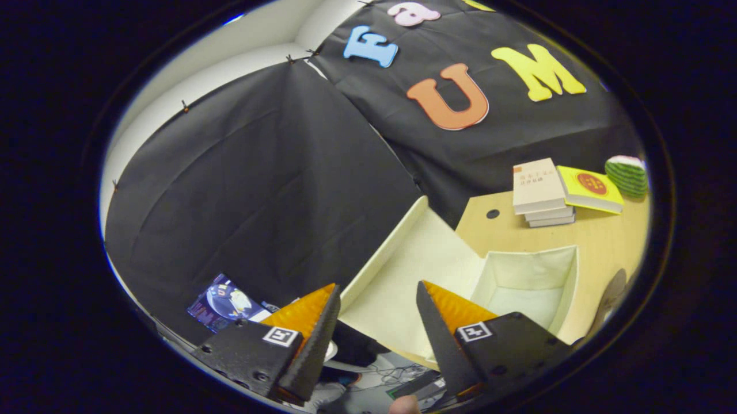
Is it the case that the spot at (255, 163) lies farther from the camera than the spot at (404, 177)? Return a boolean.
False
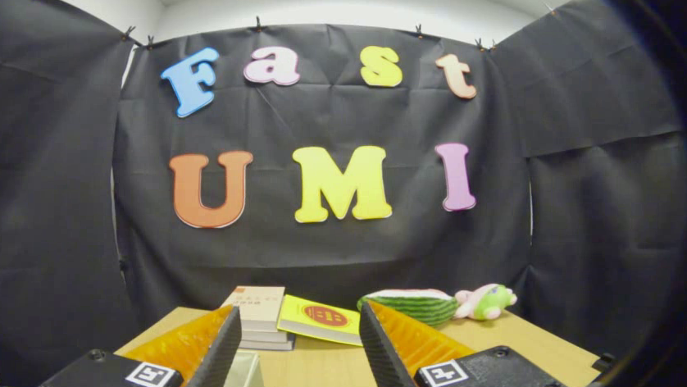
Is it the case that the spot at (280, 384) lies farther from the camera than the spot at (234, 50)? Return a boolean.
False
